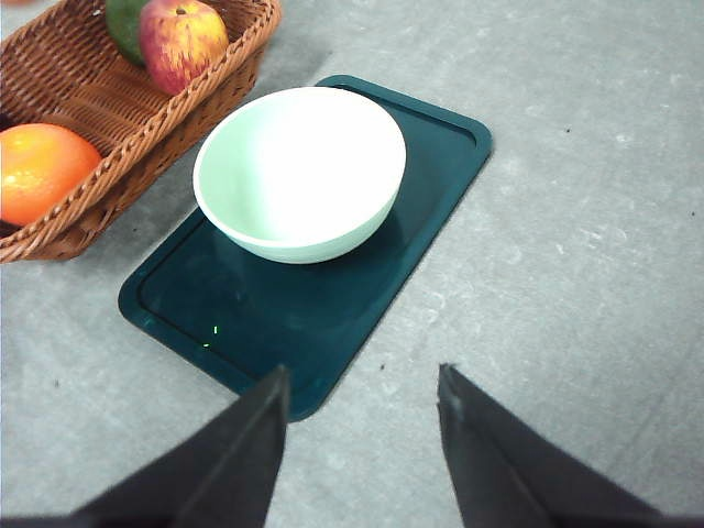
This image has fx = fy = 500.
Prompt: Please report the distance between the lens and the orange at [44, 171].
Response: The orange at [44, 171] sits about 32.2 cm away.

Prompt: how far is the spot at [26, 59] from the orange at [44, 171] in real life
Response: Approximately 15.7 cm.

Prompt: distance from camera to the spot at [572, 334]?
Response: It's roughly 30.5 cm from the lens.

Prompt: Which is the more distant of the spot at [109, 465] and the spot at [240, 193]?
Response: Probably the spot at [240, 193].

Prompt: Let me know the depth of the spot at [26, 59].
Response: That's 41.0 cm.

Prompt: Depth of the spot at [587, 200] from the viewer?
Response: Looks like 35.4 cm.

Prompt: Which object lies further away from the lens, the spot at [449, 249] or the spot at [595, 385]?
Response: It's the spot at [449, 249].

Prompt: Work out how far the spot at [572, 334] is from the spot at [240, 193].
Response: approx 23.4 cm

